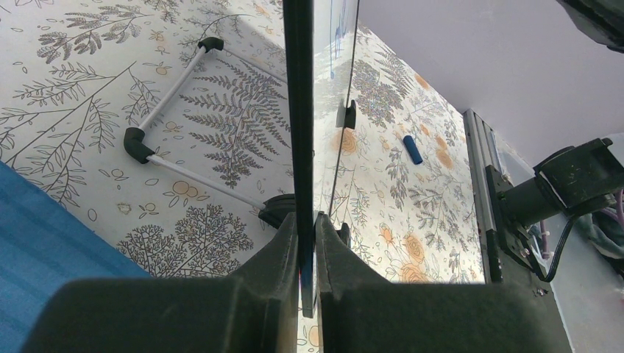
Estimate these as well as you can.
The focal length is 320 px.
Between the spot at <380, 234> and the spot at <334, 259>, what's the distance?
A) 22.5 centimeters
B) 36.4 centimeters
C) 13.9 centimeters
A

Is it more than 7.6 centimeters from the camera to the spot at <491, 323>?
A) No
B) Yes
A

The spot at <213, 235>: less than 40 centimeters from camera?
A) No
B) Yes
B

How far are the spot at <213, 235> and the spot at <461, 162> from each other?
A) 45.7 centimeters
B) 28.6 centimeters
A

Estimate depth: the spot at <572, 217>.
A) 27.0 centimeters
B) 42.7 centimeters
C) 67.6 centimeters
B

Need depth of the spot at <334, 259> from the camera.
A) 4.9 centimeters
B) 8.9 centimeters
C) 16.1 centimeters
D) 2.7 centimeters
B

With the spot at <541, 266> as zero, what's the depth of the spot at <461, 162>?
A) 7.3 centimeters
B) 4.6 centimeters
A

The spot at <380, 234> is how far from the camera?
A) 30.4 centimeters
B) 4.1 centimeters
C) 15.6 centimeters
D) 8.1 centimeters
A

